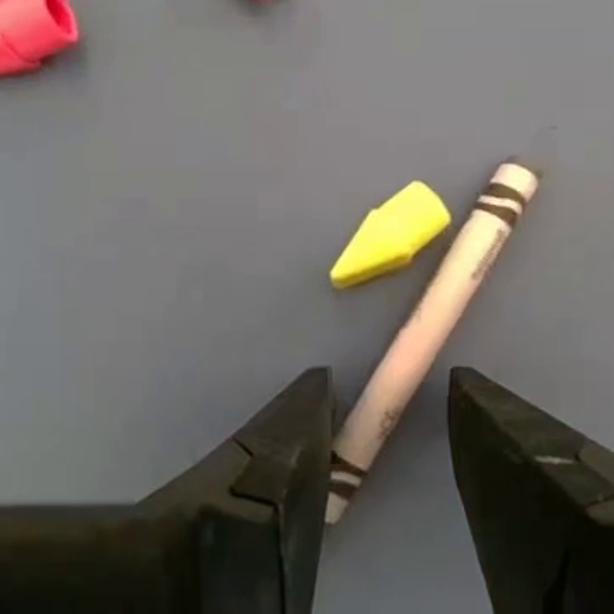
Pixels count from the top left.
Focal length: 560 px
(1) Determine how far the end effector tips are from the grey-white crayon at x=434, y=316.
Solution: Estimated at 1.8 cm.
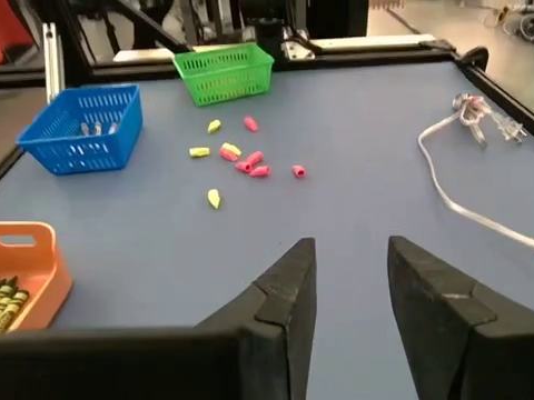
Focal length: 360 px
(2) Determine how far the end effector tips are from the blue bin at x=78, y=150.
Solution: Estimated at 44.3 cm.
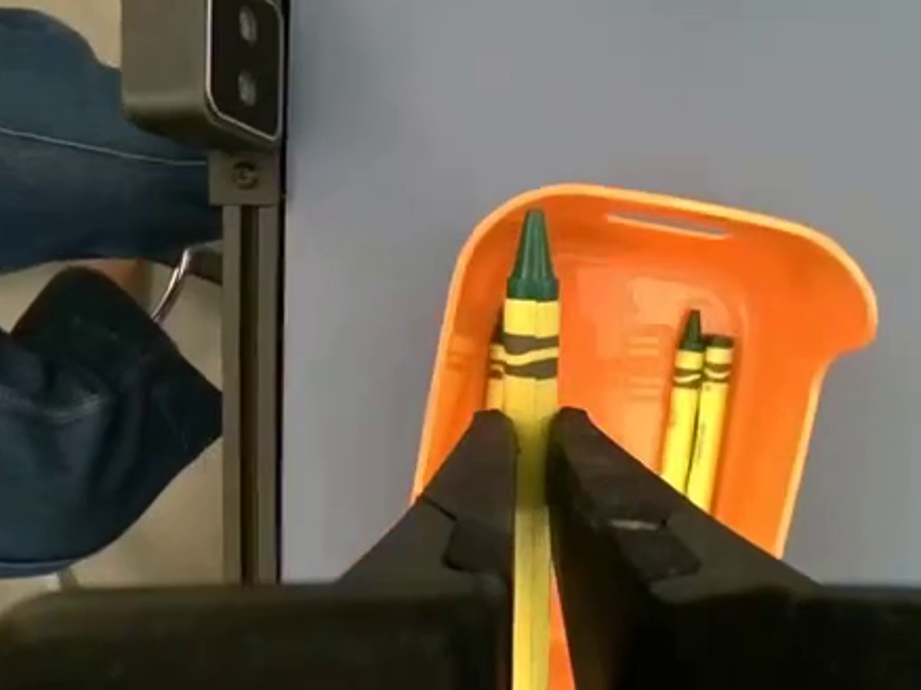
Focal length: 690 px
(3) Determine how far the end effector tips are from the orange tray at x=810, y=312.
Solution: Estimated at 11.4 cm.
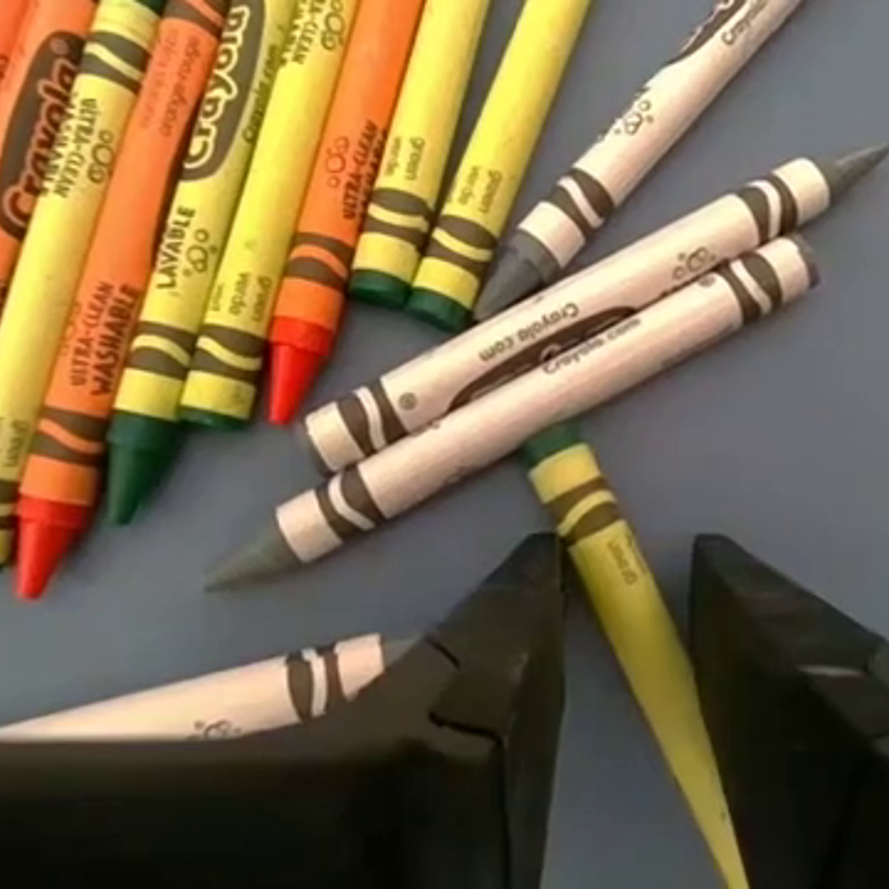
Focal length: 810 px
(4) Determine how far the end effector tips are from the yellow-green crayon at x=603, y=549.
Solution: Estimated at 0.7 cm.
